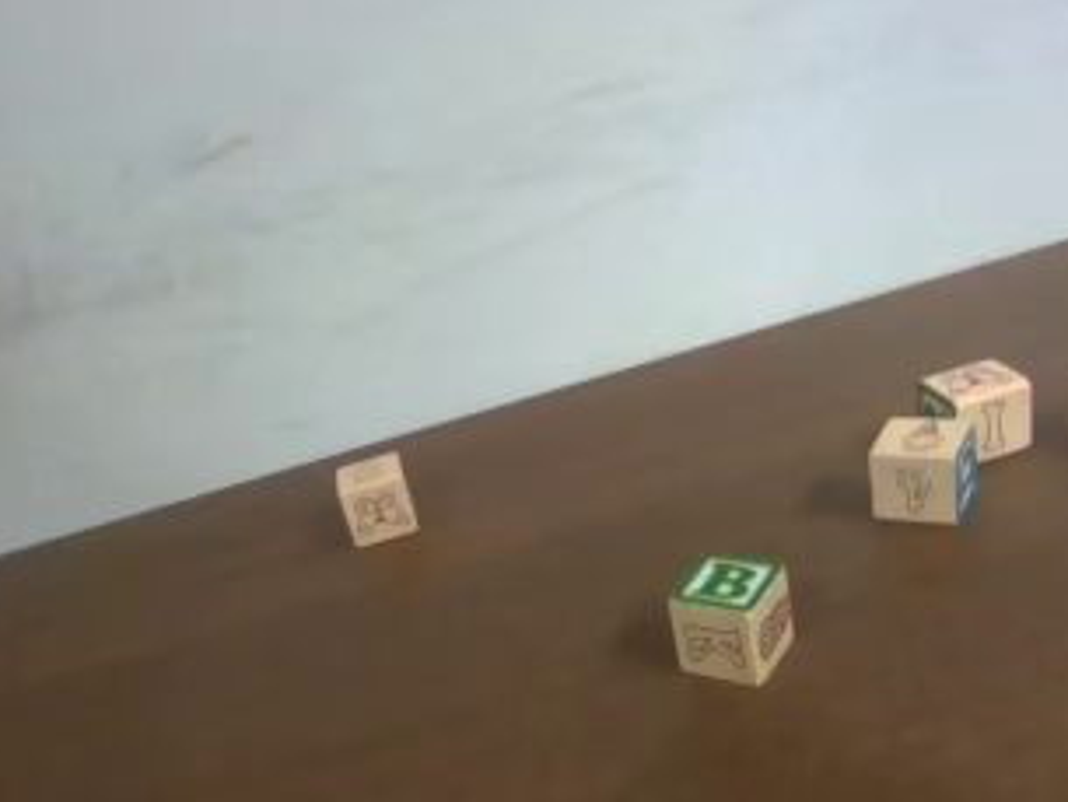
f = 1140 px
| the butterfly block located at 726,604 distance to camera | 370 millimetres. |
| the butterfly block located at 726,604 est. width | 41 millimetres. |
